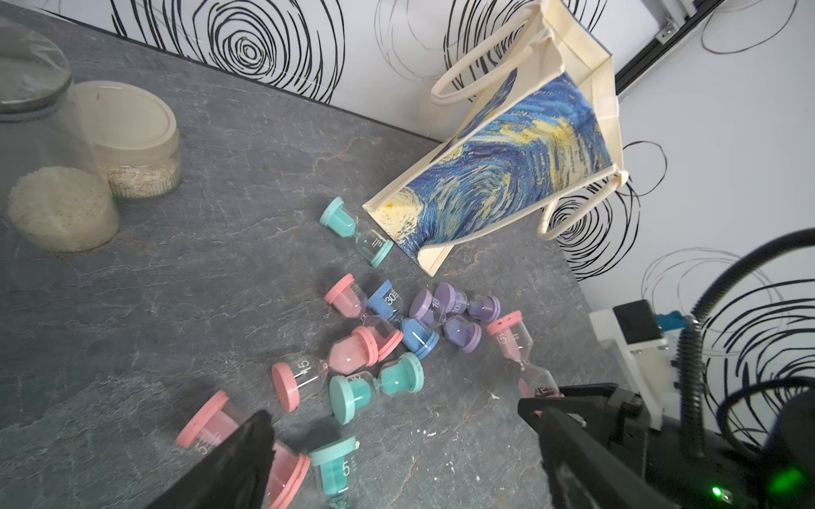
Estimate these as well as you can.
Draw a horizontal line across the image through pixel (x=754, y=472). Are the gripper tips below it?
no
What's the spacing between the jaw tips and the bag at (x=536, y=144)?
33.6cm
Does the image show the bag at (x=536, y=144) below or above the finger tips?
above
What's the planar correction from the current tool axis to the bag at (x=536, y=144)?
15.5cm right / 4.8cm up
